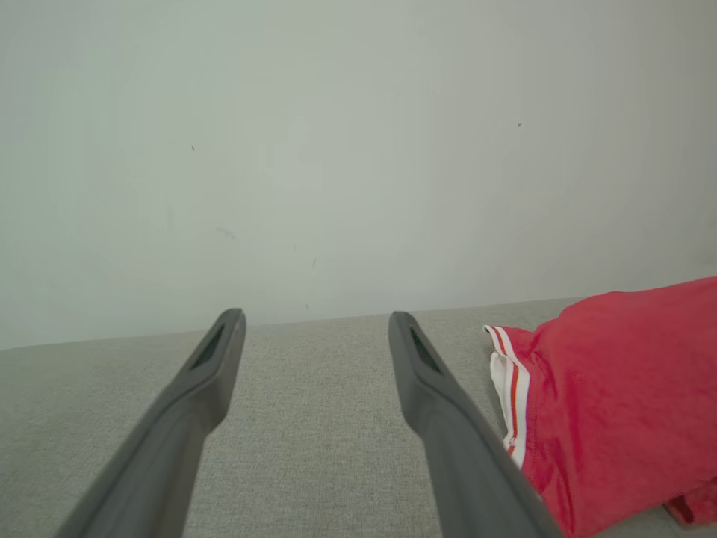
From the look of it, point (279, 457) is 26.2 centimetres from the camera.
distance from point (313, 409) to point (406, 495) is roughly 10.2 centimetres
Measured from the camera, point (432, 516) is 21.5 centimetres away.
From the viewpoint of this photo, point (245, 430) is 28.8 centimetres away.
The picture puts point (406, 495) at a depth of 22.8 centimetres.
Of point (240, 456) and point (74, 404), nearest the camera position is point (240, 456).
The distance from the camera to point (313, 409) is 30.2 centimetres.
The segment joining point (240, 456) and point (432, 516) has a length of 13.9 centimetres.
